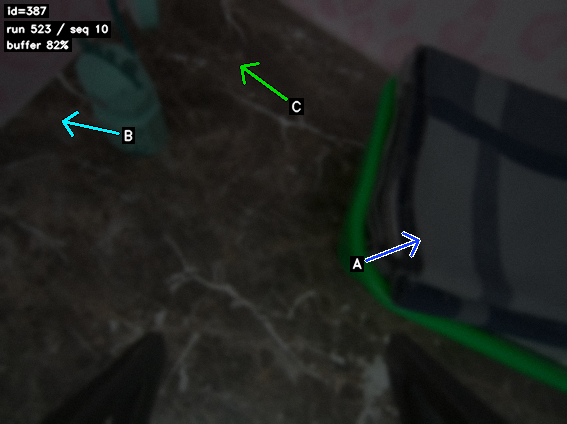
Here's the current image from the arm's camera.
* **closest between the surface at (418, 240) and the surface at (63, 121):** The surface at (418, 240)
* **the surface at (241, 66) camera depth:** 34.5 cm
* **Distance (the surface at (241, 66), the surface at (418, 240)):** 31.7 cm
